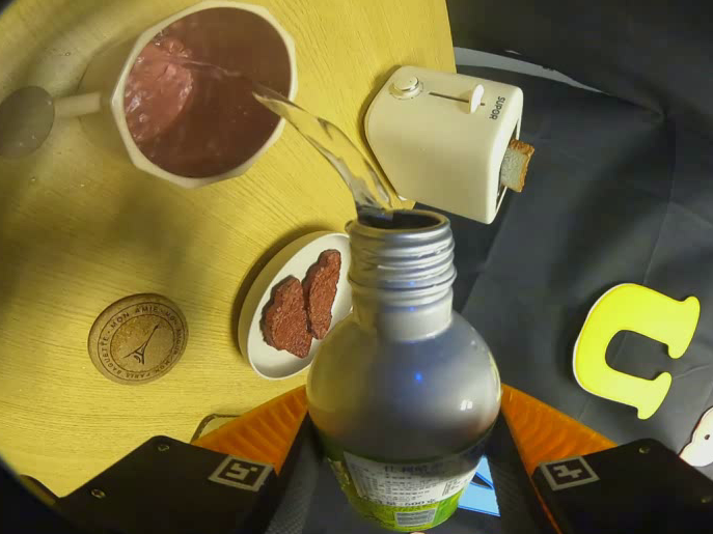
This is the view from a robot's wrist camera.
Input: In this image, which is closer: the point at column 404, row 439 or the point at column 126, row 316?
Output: The point at column 404, row 439 is closer to the camera.
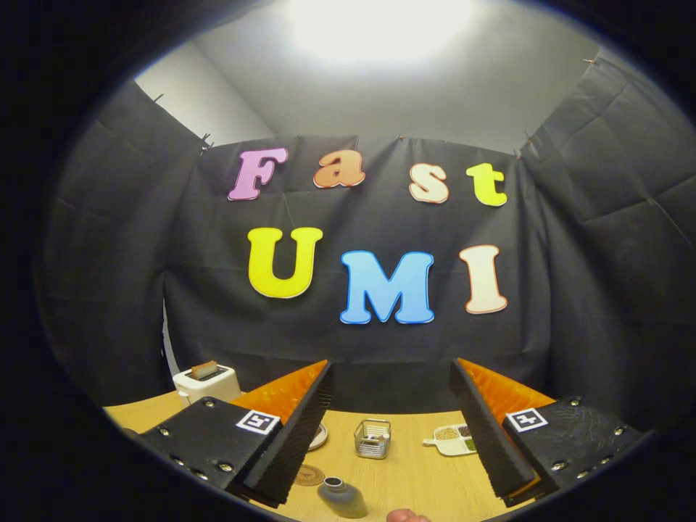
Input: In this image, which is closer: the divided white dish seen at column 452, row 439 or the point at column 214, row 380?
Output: The divided white dish seen at column 452, row 439 is closer to the camera.
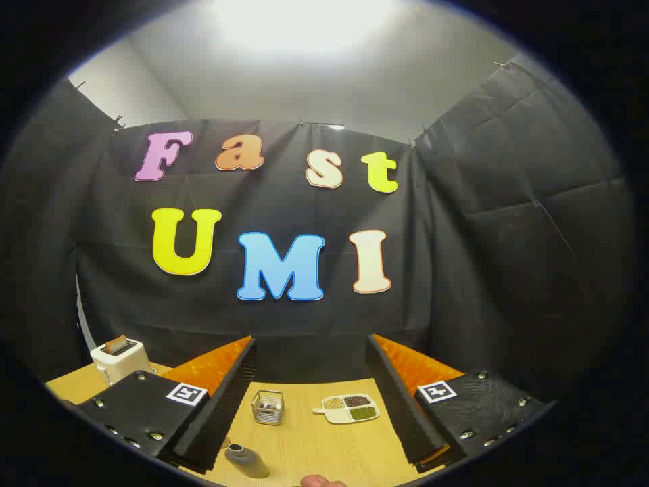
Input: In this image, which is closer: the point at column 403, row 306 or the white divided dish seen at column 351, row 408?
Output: The white divided dish seen at column 351, row 408 is closer to the camera.
